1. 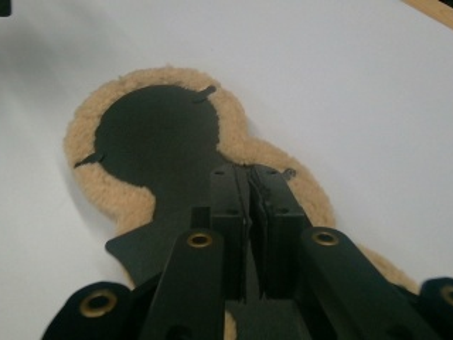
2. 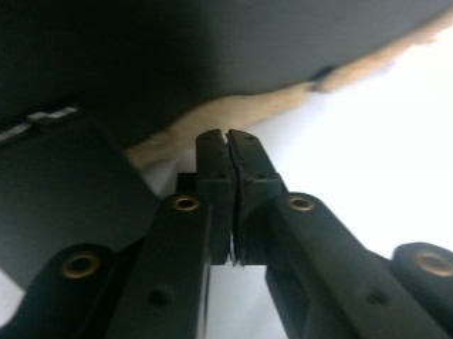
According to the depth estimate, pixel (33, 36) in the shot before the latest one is 296 mm from the camera.
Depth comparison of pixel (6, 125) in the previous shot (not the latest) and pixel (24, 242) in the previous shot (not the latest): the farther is pixel (6, 125) in the previous shot (not the latest).
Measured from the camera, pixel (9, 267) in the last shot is 88 mm away.
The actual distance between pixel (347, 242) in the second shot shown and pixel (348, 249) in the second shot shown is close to 2 mm.
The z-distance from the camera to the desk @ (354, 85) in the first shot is 272 mm.
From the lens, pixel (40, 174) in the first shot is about 222 mm away.
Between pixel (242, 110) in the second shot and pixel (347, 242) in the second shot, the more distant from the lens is pixel (242, 110) in the second shot.
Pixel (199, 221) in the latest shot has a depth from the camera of 69 mm.
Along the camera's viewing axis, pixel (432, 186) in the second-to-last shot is 226 mm out.
